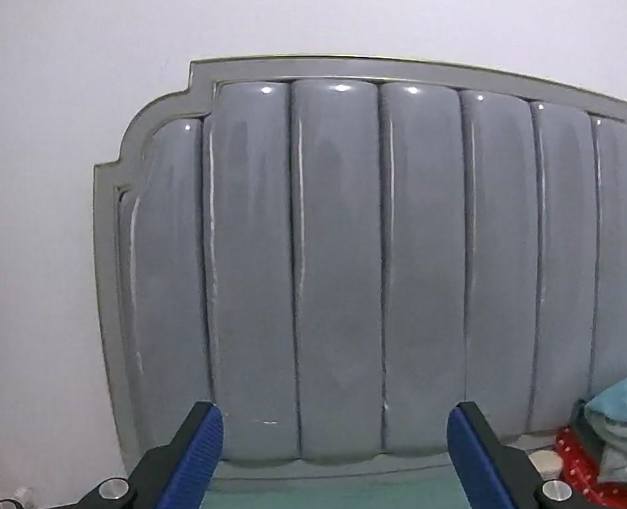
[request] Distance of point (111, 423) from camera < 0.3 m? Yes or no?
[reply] no
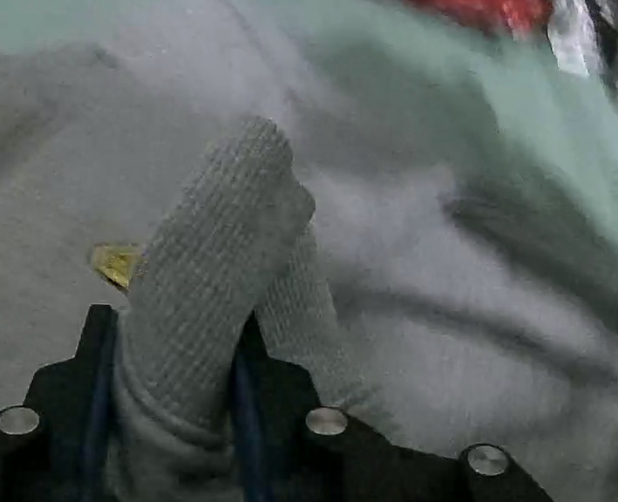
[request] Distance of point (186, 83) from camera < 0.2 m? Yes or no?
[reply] no
